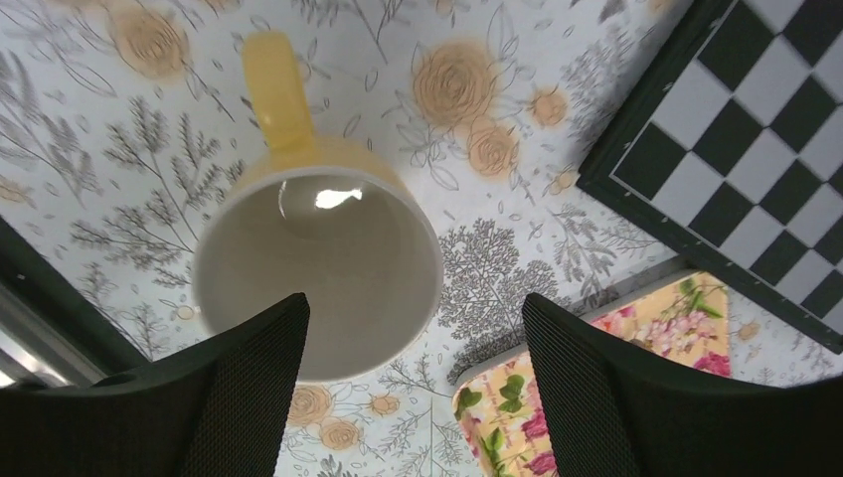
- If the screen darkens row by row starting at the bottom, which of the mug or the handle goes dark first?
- The mug
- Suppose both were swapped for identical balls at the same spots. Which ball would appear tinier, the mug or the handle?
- The mug
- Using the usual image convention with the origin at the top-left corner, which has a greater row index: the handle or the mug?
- The mug
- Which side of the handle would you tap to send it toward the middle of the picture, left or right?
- Left
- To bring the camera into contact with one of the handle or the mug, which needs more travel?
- The mug
